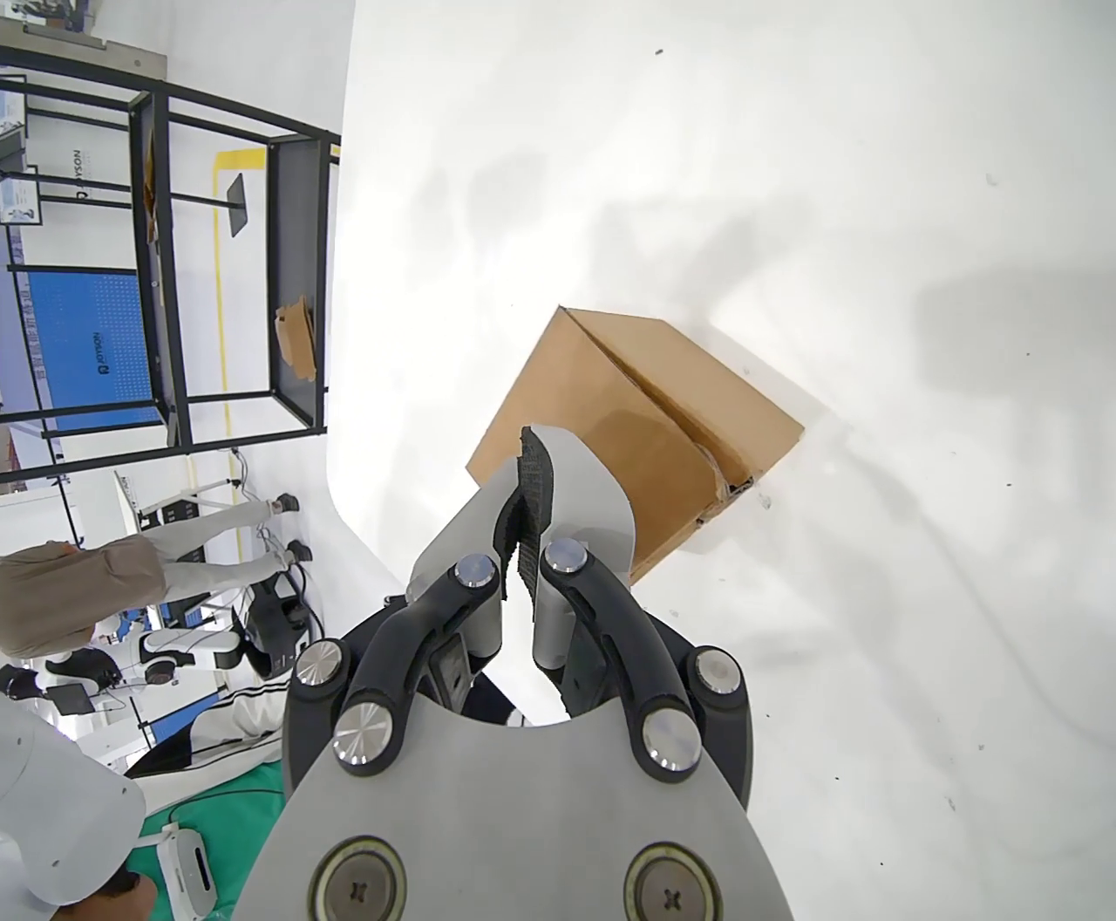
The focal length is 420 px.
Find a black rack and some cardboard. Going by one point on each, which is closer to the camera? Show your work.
Black rack: at (300, 158), depth ≈ 96.9 cm
Cardboard: at (292, 321), depth ≈ 107.2 cm
Comparison: 96.9 < 107.2
Answer: black rack
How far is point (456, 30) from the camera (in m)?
0.241
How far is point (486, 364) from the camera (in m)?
0.279
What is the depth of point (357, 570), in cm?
188.9
